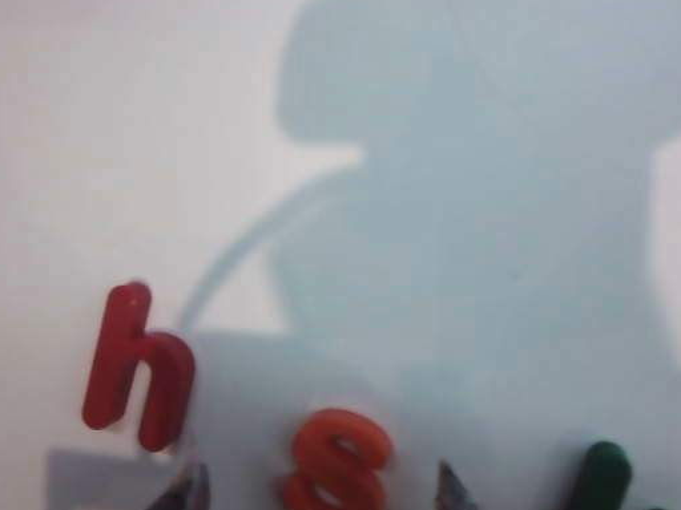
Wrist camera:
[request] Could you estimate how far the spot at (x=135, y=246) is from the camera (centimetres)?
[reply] Roughly 12.9 centimetres.
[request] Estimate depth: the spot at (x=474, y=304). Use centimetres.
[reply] The depth is 11.2 centimetres.
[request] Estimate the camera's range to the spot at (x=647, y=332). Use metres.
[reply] That's 0.105 metres.
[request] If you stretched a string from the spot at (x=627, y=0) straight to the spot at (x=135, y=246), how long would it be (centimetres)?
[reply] Roughly 10.6 centimetres.
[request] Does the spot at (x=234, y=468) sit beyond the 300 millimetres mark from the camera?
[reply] Nope.
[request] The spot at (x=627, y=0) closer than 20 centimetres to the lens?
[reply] Yep.
